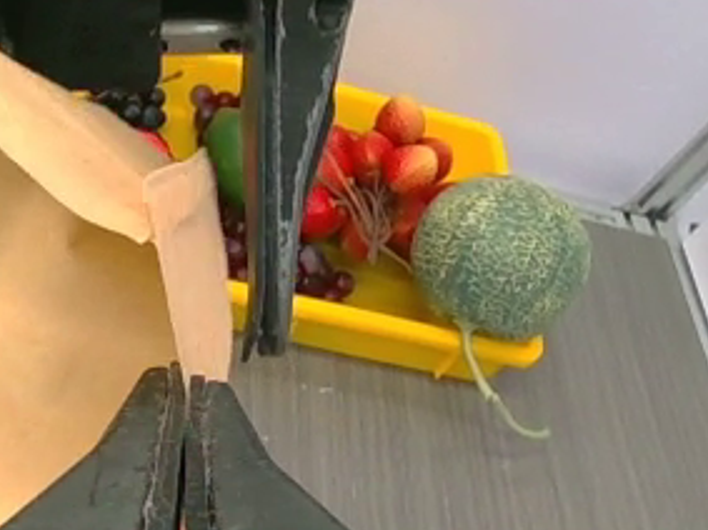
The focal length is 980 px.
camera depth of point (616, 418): 82 centimetres
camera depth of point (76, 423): 16 centimetres
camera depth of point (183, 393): 13 centimetres
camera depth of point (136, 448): 11 centimetres
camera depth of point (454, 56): 90 centimetres
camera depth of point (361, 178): 72 centimetres
